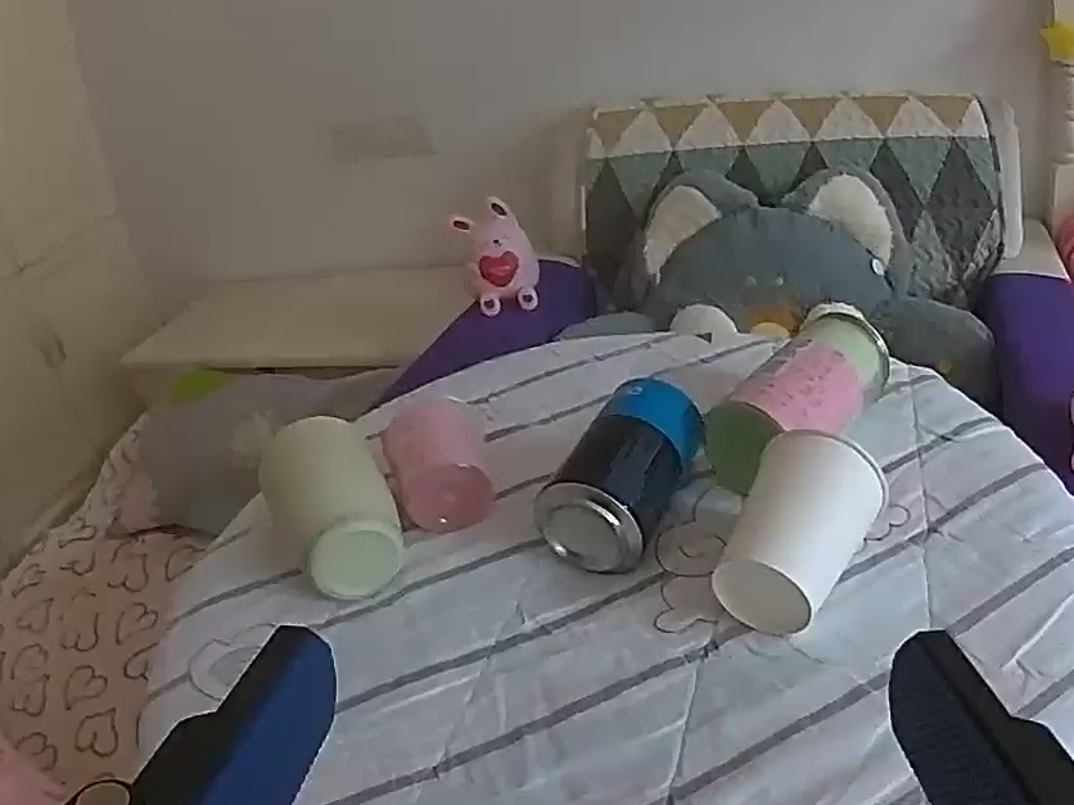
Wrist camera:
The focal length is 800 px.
Prompt: If a curtain were drawn across the photo starting from the left edge, would the white paper cup at <803, 533> be hidden before the centre is?
A. no B. yes
Response: A. no

Prompt: After turning the printed photo 360 degrees, which side of the pink cup at <437, 469> is the pink-and-green cup at <797, 398> on, left or right?
A. right B. left
Response: A. right

Prompt: Suppose a toss meant for the pale green cup at <334, 514> hit the dark blue can-like cup at <617, 482> instead. Did it go wide to the right or left of the target, as seen by the camera?
A. left B. right
Response: B. right

Prompt: Looking from the camera, where would a wedge on the white paper cup at <803, 533> stop it from drifting sideways into the pale green cup at <334, 514>, right or left?
A. right B. left
Response: B. left

Prompt: To reach the pink-and-green cup at <797, 398> starting at the dark blue can-like cup at <617, 482>, which would be the wrong way to move in the image, left or right?
A. right B. left
Response: B. left

Prompt: With a dark bar growing down from the image's top, would the white paper cup at <803, 533> stay uncovered longer than the pink-and-green cup at <797, 398>?
A. no B. yes
Response: B. yes

